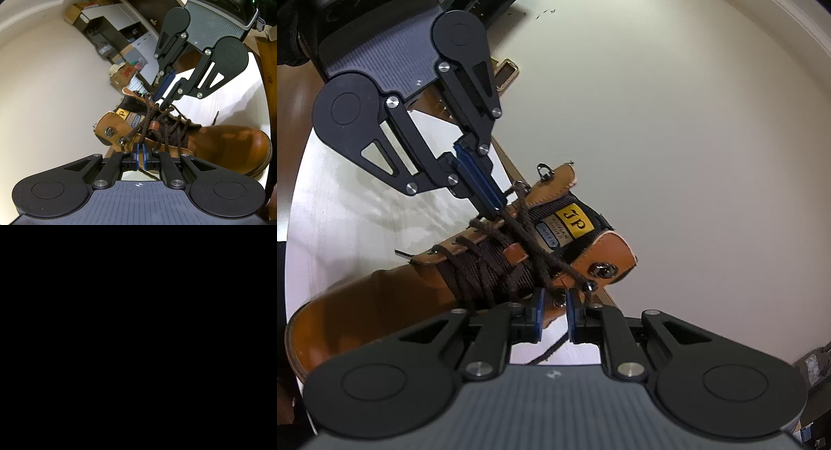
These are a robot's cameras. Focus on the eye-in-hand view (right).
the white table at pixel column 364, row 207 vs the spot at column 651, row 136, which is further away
the spot at column 651, row 136
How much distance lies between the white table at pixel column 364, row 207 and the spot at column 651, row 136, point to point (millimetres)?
1637 mm
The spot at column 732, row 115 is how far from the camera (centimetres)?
120.3 cm
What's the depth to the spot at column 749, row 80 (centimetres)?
107.2 cm
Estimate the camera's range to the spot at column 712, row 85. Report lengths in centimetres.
121.5 cm
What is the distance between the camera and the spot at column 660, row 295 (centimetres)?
163.0 cm
